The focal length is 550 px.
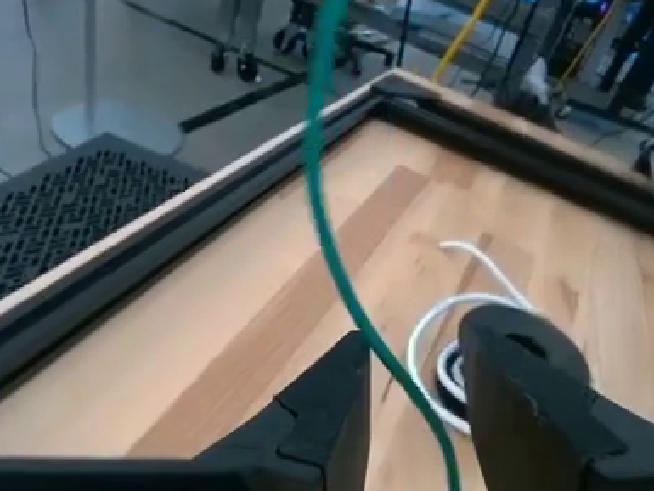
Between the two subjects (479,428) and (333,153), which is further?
(333,153)

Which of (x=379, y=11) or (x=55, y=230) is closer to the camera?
(x=55, y=230)

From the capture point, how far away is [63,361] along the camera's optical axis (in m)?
0.237

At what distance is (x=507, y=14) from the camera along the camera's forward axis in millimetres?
1794

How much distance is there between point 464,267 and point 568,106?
3302mm

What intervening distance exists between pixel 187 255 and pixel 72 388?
101 mm

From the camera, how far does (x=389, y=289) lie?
0.329m

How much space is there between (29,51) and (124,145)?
1815mm

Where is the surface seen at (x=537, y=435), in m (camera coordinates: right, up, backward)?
(0.027, -0.024, -0.067)

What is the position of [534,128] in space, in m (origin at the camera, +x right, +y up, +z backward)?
(0.248, 0.140, -0.641)

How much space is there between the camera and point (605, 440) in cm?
5.9

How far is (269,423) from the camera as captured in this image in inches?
2.61

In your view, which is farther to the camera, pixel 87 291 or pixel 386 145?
pixel 386 145

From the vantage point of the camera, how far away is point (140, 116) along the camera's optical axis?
1988mm

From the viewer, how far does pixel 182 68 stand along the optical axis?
2.462 m

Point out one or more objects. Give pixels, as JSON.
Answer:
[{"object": "rising strand", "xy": [360, 315]}]

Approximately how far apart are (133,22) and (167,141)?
3.989ft

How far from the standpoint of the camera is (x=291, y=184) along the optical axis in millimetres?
398
